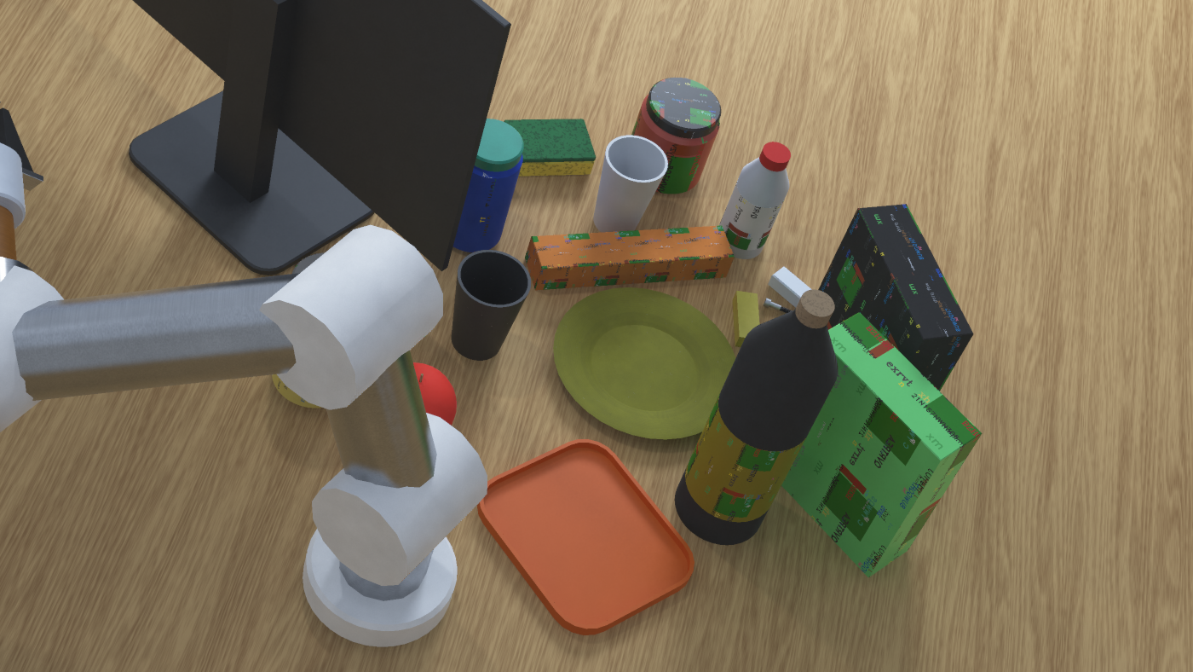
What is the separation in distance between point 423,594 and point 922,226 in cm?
79.3

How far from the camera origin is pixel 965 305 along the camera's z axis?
218.5cm

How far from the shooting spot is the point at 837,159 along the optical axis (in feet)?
7.499

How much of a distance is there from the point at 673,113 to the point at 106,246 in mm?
601

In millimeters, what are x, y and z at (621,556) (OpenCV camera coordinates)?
(23, 205, 1872)

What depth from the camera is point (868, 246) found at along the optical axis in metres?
1.915

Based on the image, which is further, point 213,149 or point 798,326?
point 213,149

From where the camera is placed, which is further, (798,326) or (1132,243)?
(1132,243)

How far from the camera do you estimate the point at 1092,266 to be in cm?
227.1

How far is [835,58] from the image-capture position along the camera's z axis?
2396 mm

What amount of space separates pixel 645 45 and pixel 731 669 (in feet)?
2.690

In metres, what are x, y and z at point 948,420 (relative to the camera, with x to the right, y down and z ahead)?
(0.317, 0.076, 1.808)

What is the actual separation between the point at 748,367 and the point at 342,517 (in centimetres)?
37.3

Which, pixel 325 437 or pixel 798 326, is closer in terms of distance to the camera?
pixel 798 326

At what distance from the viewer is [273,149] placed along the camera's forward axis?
199.6 cm

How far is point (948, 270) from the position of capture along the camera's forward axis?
7.260 ft

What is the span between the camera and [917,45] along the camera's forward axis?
96.29 inches
